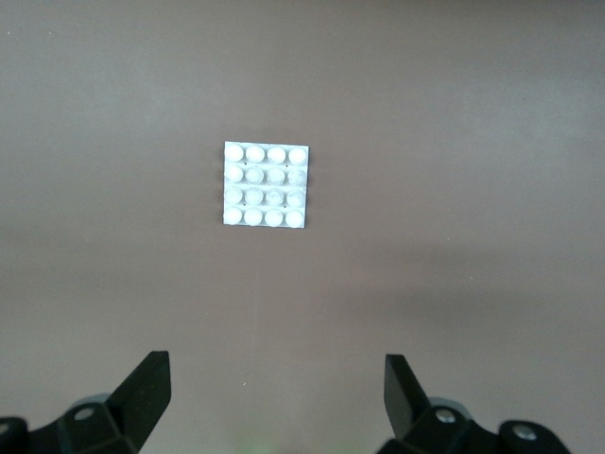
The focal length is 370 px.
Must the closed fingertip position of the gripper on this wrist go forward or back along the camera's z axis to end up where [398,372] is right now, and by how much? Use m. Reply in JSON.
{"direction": "back", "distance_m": 0.034}

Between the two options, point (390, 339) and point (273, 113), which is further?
point (390, 339)

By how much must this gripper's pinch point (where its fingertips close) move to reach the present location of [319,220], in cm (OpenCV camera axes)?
(3.5, -7.2, 41.5)

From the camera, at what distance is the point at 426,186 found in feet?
1.872

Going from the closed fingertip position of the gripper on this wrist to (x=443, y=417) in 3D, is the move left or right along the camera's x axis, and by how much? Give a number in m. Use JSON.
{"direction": "right", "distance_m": 0.050}

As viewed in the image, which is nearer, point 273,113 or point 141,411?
point 141,411

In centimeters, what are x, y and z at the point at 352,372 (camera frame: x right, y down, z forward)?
(8.1, 24.5, 62.2)

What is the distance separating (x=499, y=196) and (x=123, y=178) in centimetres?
58.9

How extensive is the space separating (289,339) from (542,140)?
50.9 centimetres

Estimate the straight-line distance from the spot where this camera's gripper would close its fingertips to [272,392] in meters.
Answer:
0.517

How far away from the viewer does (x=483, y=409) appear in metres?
0.635

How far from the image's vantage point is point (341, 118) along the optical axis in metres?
0.552

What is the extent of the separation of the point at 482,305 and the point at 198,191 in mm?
498

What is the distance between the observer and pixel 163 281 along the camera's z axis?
0.593 meters

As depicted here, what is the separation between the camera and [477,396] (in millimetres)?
631

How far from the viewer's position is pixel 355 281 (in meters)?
0.595

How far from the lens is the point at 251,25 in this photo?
52.6cm

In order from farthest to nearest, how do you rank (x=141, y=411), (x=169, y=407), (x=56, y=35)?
(x=169, y=407) > (x=56, y=35) > (x=141, y=411)

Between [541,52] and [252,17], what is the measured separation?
0.428 meters

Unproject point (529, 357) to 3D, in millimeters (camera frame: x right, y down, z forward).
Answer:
(385, 220, 619)

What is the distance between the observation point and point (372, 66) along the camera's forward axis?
21.20 inches

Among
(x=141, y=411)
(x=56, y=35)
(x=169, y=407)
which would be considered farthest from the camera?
(x=169, y=407)

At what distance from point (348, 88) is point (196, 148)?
9.71 inches

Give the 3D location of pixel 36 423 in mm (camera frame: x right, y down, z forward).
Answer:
(-470, 341, 635)

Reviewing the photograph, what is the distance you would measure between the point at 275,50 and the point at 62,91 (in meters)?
0.323

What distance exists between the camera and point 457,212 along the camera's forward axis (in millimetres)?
578
